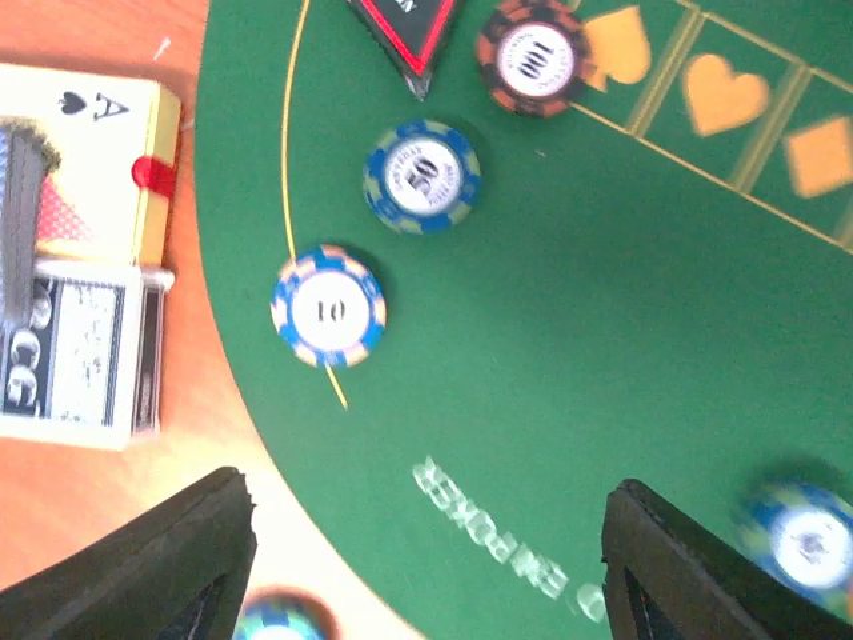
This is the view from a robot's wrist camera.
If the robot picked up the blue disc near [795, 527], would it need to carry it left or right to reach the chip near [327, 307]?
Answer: left
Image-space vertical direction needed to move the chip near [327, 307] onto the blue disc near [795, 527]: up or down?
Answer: down
